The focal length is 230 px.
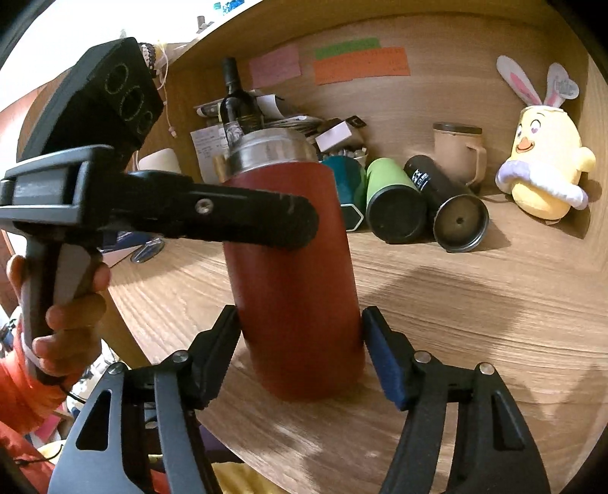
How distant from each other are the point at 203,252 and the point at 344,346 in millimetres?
257

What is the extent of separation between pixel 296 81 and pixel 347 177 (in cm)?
35.9

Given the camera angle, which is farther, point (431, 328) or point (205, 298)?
point (205, 298)

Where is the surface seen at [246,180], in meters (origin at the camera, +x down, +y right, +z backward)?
(-0.031, -0.023, -0.095)

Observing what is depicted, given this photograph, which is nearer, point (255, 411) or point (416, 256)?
point (255, 411)

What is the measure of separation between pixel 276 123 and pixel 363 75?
0.681ft

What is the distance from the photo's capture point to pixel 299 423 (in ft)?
0.348

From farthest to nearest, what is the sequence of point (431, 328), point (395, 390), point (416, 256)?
point (416, 256) > point (431, 328) > point (395, 390)

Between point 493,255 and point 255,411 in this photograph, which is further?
point 493,255

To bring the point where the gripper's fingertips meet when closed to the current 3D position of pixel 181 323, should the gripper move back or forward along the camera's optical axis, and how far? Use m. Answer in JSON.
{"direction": "forward", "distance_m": 0.063}

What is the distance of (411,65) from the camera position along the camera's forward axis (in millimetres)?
296

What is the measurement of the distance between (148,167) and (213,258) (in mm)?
247

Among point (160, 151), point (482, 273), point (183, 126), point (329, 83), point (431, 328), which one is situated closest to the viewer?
point (431, 328)

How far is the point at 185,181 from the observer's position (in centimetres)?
6.5

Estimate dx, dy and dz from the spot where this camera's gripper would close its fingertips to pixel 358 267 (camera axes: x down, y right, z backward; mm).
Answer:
(-23, 55, -90)

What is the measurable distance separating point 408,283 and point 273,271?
0.459ft

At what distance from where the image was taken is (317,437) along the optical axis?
97mm

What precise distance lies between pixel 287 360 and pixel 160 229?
75 millimetres

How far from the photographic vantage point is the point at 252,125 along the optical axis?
37.2cm

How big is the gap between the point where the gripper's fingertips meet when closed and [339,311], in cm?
3.4

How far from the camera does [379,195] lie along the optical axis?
0.710 ft

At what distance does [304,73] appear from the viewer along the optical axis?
1.377 feet

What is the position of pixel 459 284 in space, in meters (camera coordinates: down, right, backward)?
(0.027, 0.140, -0.168)

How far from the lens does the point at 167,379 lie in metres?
0.061

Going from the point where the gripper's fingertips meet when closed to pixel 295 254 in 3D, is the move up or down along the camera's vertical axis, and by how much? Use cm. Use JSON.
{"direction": "up", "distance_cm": 3.6}

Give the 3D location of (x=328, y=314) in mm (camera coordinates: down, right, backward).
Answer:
(26, 13, -98)

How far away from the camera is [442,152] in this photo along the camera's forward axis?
11.82 inches
